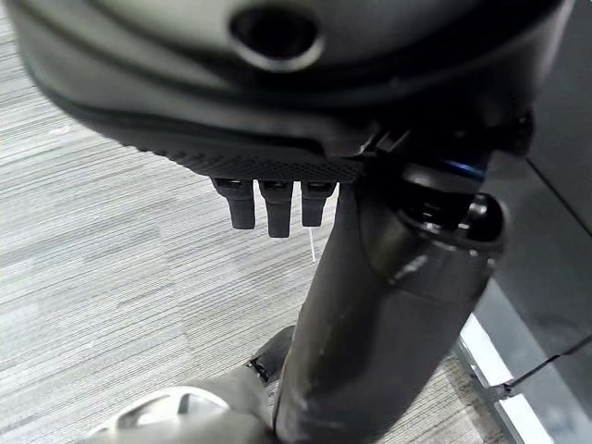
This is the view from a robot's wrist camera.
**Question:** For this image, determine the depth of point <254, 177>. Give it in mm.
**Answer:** Roughly 83mm from the viewpoint.

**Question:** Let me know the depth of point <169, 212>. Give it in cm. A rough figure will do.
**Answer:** Somewhere near 64cm.

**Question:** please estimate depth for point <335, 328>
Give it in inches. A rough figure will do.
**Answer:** About 3in.

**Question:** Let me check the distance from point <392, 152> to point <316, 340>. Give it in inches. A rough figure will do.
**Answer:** roughly 2in

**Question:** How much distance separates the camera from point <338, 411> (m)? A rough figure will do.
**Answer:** Its depth is about 0.09m.

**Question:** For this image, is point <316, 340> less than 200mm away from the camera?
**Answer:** yes

